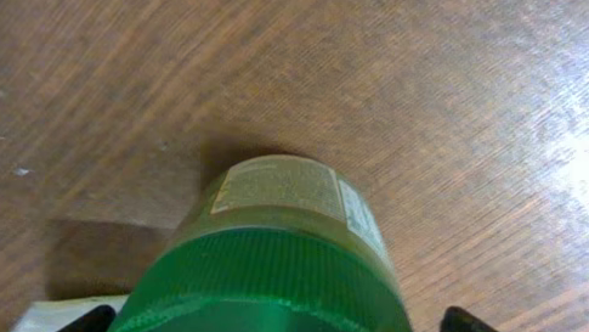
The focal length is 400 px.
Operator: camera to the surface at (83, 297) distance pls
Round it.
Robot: 16 centimetres or so.
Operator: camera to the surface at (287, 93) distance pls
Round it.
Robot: 13 centimetres or so.
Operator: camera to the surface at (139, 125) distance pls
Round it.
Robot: 14 centimetres or so.
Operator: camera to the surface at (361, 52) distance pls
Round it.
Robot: 13 centimetres or so.
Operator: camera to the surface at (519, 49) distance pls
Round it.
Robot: 13 centimetres or so.
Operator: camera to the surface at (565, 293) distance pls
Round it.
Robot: 15 centimetres or so.
